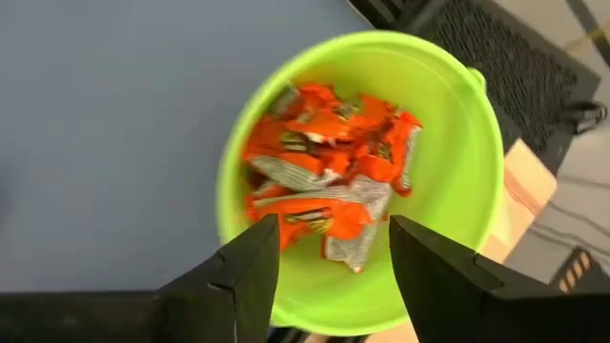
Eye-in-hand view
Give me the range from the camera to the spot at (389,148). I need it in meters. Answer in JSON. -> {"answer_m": 0.199}
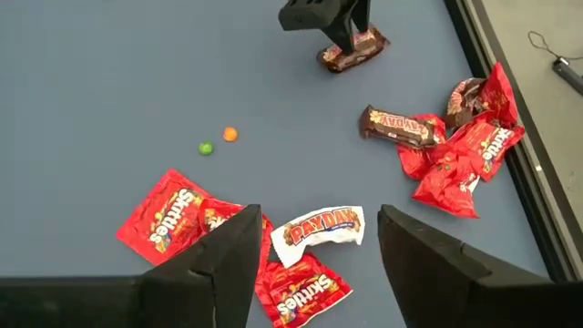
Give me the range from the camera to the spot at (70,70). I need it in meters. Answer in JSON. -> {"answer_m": 0.325}
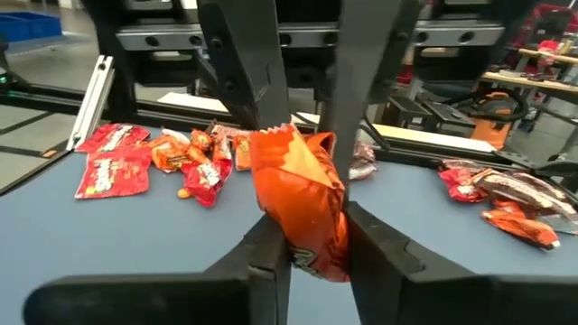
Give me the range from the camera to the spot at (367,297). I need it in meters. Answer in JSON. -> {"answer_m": 0.079}
